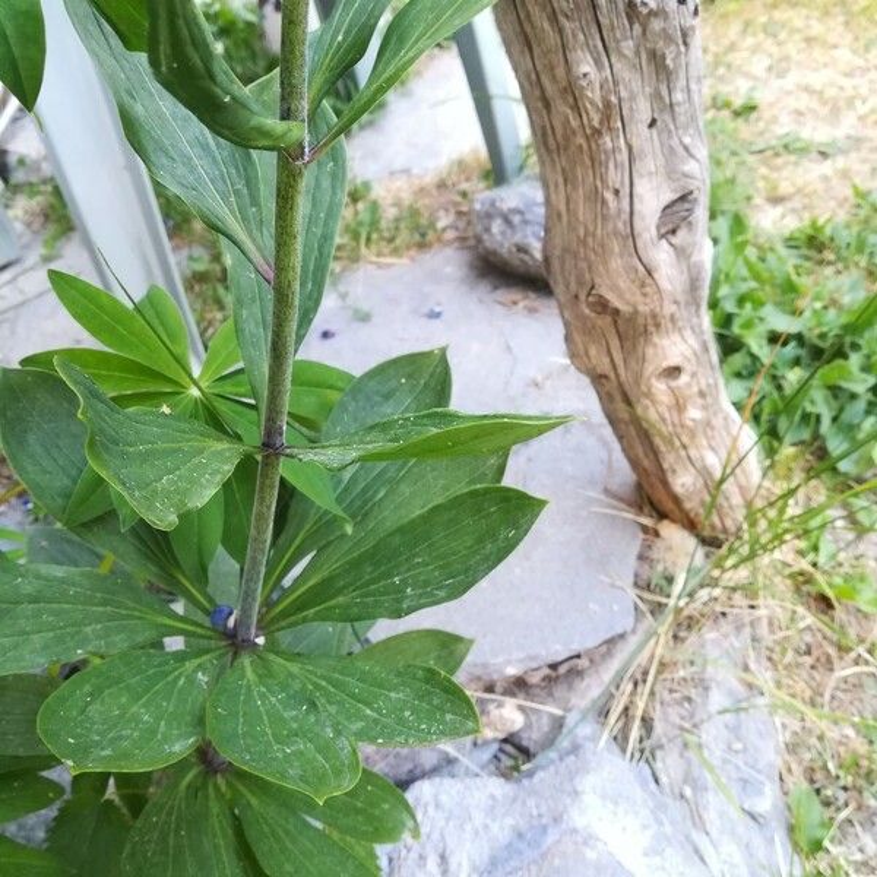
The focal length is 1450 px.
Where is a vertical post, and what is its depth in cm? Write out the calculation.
Pixel: (491, 95)
Edges: (475, 18), (510, 180)
Apparent size = sqrt((510 - 475)^2 + (180 - 18)^2) = 166 px
Real size ≈ 19.7 cm
Depth = focal length * real size / apparent size = 1450 * 19.7 / 166 = 172.1 cm
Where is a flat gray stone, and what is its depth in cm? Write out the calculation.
Pixel: (554, 468)
Edges: (423, 257), (592, 646)
Apparent size = sqrt((592 - 423)^2 + (646 - 257)^2) = 424 px
Real size ≈ 42.9 cm
Depth = focal length * real size / apparent size = 1450 * 42.9 / 424 = 146.7 cm
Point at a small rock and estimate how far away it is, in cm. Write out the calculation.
Pixel: (513, 228)
Edges: (506, 186), (522, 276)
Apparent size = sqrt((522 - 506)^2 + (276 - 186)^2) = 91 px
Real size ≈ 10.8 cm
Depth = focal length * real size / apparent size = 1450 * 10.8 / 91 = 172.1 cm
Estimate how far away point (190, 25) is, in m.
0.726
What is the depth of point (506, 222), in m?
1.686
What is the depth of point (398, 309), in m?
1.707
